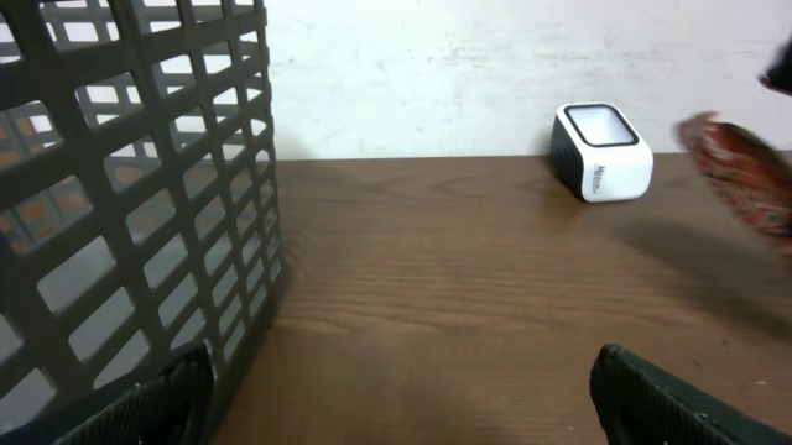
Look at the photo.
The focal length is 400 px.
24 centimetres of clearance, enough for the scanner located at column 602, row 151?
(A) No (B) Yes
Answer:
B
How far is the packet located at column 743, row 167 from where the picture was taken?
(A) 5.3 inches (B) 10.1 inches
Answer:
B
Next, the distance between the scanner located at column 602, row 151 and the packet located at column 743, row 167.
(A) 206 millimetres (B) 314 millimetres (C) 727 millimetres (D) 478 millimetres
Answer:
A
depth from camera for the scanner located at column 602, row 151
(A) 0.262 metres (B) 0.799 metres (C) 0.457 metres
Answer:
C
